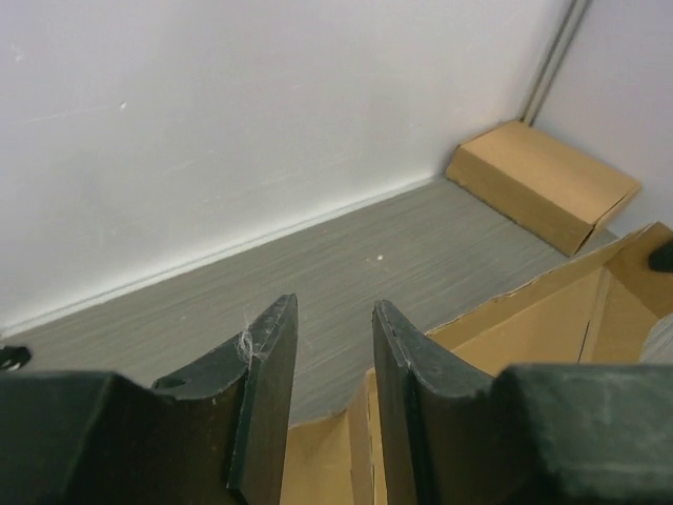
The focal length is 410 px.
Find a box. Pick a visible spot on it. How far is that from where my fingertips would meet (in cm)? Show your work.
Where the fingertips would meet: pixel (331, 301), depth ≈ 14.9 cm
Box: pixel (557, 192), depth ≈ 65.8 cm
Ahead = object depth - fingertip depth = 65.8 - 14.9 = 50.9 cm
Right of the fingertips ≈ 35.7 cm
Down from the fingertips ≈ -11.7 cm
Total distance = √(ahead² + right² + down²) = √(50.9² + 35.7² + (-11.7)²) = 63.3 cm
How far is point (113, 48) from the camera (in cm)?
37.6
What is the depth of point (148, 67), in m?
0.40
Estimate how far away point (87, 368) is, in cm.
46.1
